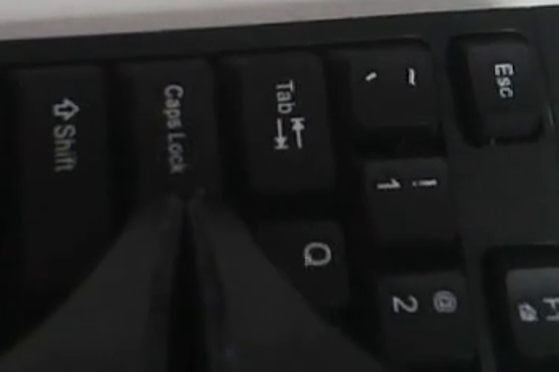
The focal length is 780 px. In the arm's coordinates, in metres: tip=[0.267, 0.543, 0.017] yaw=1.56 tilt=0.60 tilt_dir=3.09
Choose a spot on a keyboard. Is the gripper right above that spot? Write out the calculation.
Keyboard: pixel (419, 166)
Spot straight below the gripper: (175, 288)
Gap right in the picture ~ 0.039 m
Gap up in the picture ~ 0.020 m
Picture right, in the arm's axes = (cos(yaw), sin(yaw)) = (cos(1.56), sin(1.56)) = (0.011, 1.000)
Picture up, in the arm's axes = (-sin(yaw), cos(yaw)) = (-1.000, 0.011)
Move = gap right * picture right + gap up * picture up = 0.039 * (0.011, 1.000) + 0.020 * (-1.000, 0.011) = (-0.020, 0.039) m
New position = tip + move = (0.267, 0.543) + (-0.020, 0.039) = (0.247, 0.582) m
Length of the move = sqrt((-0.020)**2 + 0.039**2) = 0.044 m
Lined up (within 0.02 m)? 0.044 >= 0.02, so no
